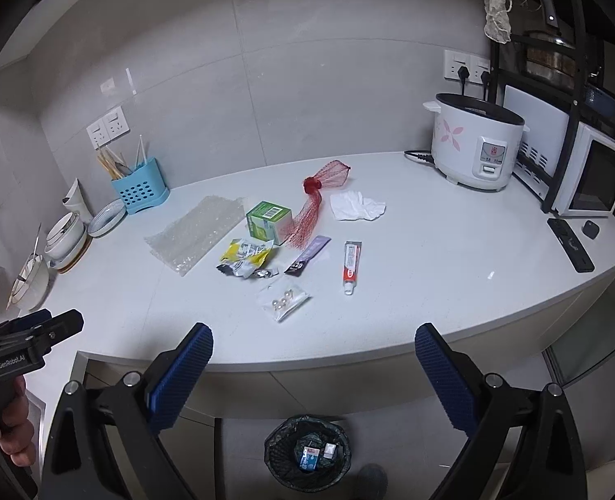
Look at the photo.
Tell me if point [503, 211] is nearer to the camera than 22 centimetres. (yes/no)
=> No
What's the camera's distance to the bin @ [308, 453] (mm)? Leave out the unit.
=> 766
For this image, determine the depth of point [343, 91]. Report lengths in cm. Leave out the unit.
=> 55.2
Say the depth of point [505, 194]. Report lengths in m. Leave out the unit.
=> 0.487
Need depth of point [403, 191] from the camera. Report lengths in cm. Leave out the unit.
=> 52.7
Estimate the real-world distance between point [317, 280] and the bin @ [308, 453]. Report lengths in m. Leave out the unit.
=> 0.853
